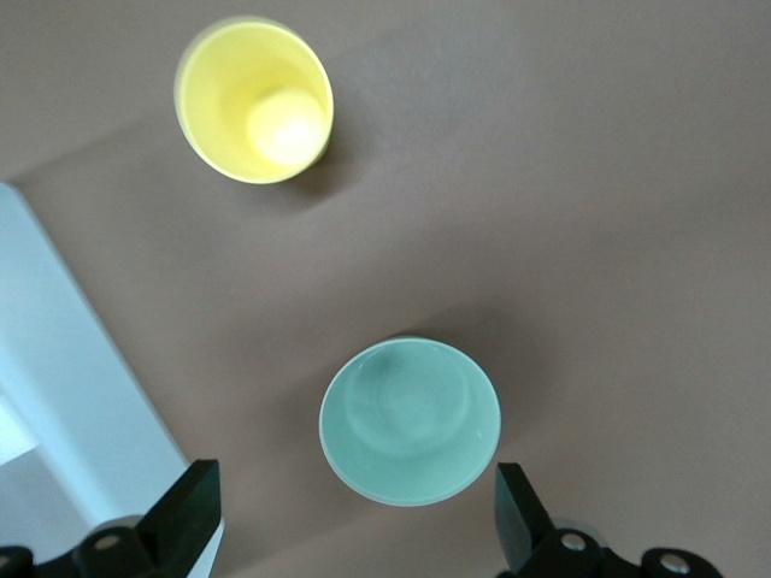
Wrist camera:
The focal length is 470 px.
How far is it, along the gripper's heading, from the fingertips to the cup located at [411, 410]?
186 millimeters.
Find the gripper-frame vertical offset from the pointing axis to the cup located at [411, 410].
It's 42 millimeters down in the gripper's frame.
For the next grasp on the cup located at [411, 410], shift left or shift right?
Looks like right.
